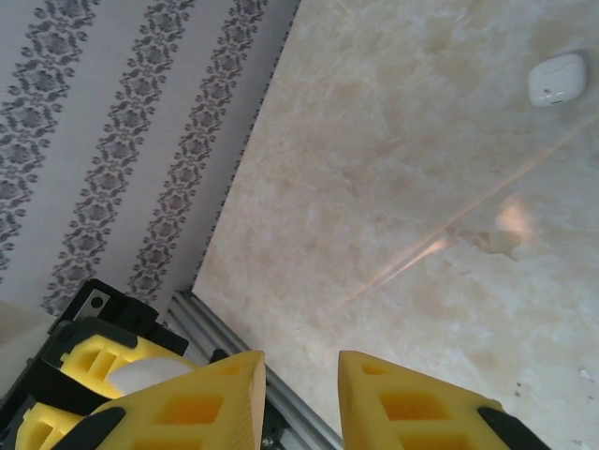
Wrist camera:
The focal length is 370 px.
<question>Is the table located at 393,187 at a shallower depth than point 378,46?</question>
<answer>yes</answer>
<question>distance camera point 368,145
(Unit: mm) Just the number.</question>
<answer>515</answer>
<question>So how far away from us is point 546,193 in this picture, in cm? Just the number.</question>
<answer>34.6</answer>
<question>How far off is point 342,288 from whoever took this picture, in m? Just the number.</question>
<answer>0.489</answer>
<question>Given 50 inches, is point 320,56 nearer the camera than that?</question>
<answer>yes</answer>
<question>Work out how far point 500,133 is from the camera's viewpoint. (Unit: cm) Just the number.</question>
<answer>38.9</answer>
